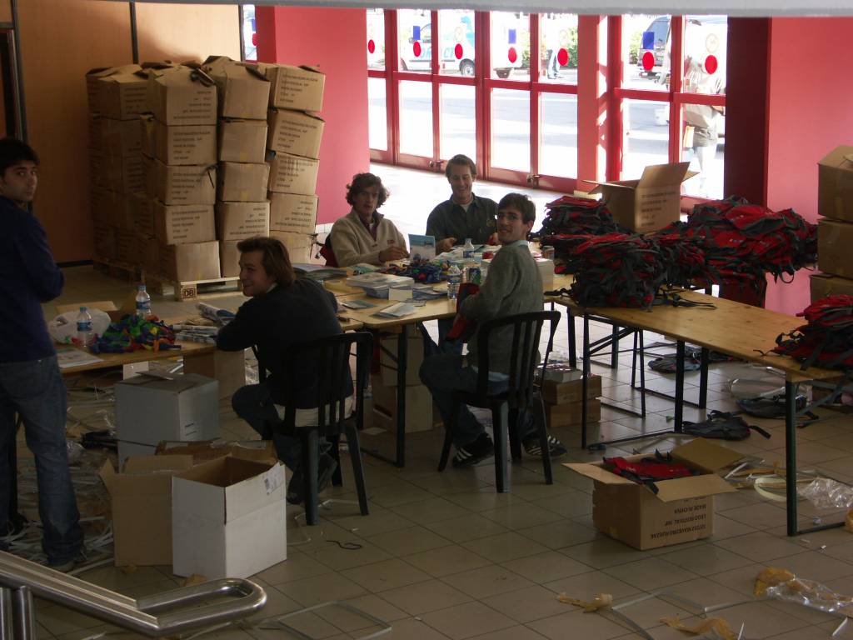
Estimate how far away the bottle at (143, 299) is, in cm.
833.6
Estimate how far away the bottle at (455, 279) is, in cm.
891.5
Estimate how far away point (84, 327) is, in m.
7.811
